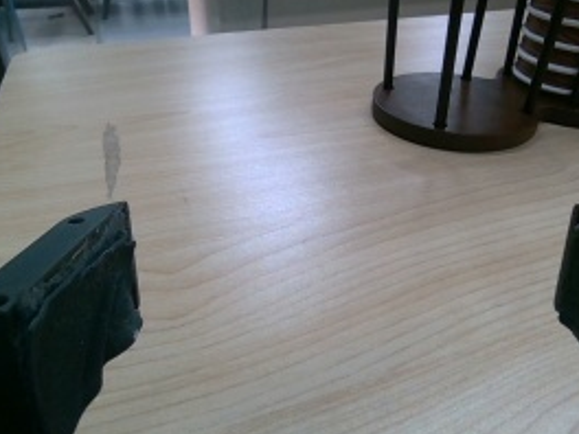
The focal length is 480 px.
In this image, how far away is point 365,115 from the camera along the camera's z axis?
0.32 m

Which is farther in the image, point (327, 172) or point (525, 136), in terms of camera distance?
point (525, 136)

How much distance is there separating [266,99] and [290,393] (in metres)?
0.24

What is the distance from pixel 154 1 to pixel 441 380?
414.4 cm

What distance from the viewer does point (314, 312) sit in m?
0.18

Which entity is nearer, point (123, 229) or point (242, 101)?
point (123, 229)

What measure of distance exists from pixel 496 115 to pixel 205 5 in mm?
1500

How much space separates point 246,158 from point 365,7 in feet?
5.09

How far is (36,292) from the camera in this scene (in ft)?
0.21

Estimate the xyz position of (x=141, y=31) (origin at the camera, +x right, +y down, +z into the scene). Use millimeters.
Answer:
(-920, -1154, 2971)

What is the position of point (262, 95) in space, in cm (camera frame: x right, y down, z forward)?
(-2.0, -9.0, 35.4)

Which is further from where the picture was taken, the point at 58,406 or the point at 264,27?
the point at 264,27

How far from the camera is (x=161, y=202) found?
23.7 centimetres

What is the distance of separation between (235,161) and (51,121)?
0.14 m

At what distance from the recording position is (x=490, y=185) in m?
0.25

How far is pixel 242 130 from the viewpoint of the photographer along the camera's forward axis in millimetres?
305

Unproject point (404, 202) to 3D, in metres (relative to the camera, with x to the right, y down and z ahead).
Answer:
(0.057, -0.007, 0.236)

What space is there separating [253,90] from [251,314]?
226 millimetres

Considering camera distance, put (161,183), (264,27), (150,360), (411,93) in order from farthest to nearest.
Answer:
(264,27) > (411,93) > (161,183) > (150,360)

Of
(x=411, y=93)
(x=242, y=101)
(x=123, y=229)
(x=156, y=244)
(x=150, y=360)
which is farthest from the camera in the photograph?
(x=242, y=101)

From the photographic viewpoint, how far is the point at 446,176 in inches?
10.11

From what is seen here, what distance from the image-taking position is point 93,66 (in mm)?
405

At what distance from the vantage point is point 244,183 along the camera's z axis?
0.25 metres
